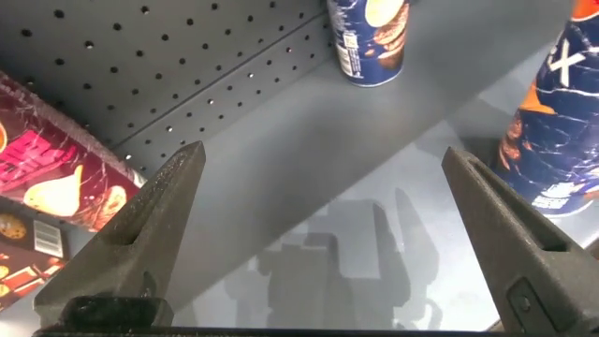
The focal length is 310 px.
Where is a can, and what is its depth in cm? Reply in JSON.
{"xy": [369, 21], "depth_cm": 26.5}
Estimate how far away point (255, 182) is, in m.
0.301
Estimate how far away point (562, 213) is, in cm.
21.6
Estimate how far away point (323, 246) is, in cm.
25.2
